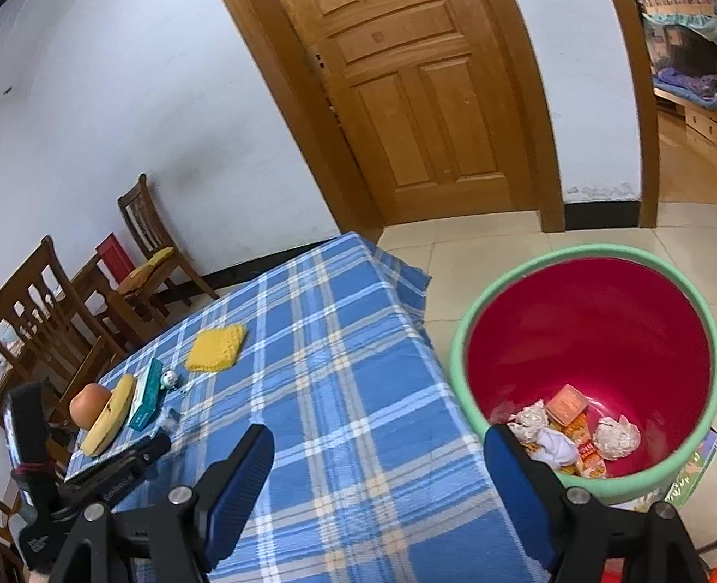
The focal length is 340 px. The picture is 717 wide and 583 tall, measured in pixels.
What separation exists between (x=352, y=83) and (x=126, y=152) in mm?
1342

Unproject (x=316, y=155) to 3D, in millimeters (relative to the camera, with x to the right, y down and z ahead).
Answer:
(-179, -577, 1324)

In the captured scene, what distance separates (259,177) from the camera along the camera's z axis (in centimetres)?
147.7

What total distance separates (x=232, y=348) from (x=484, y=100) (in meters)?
1.342

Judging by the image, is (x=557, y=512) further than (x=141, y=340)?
No

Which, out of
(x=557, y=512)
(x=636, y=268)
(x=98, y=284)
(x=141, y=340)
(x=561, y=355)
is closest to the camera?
(x=557, y=512)

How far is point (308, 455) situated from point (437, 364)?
0.379 ft

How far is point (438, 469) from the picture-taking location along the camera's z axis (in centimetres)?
17.0

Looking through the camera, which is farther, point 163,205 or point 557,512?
point 163,205

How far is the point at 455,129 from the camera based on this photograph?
1288 millimetres

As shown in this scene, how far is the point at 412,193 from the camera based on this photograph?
1568mm

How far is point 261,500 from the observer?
0.195m

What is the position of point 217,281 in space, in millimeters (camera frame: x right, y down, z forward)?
(-920, -87, 2055)

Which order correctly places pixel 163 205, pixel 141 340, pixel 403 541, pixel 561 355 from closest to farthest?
1. pixel 403 541
2. pixel 561 355
3. pixel 141 340
4. pixel 163 205

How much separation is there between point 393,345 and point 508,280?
0.139 meters

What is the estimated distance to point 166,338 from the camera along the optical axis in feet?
1.559

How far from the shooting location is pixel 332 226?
1558 millimetres

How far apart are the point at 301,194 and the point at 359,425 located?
55.47 inches

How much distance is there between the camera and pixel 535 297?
32.0 centimetres

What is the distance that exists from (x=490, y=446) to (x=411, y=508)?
0.094m

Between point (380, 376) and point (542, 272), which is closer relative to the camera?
point (380, 376)

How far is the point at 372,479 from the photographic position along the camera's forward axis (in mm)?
181

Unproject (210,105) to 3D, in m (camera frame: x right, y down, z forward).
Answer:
(-0.677, -0.878, 1.262)
